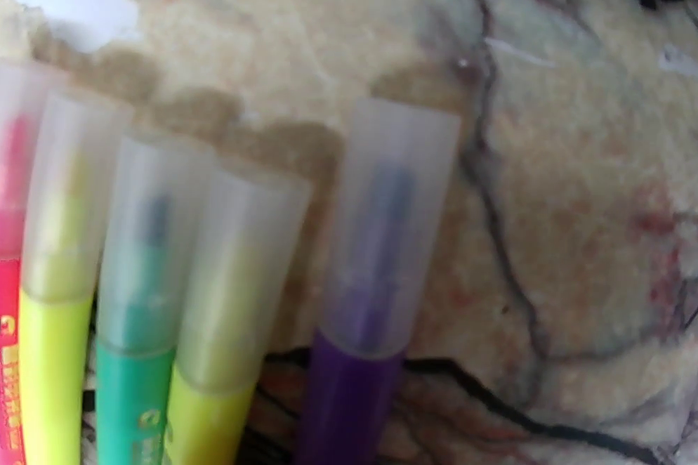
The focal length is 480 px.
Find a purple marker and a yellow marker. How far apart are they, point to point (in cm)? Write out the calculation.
Purple marker: at (399, 155), depth ≈ 6.5 cm
Yellow marker: at (81, 128), depth ≈ 6.6 cm
Offset in the image plane ≈ 5.0 cm
Depth offset = 6.6 - 6.5 = 0.1 cm
Straight-line distance = √(offset in the image plane² + depth offset²) = √(5.0² + 0.1²) = 5.0 cm
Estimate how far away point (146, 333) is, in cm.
7.4
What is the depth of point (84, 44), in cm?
7.0
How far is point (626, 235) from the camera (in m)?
0.07
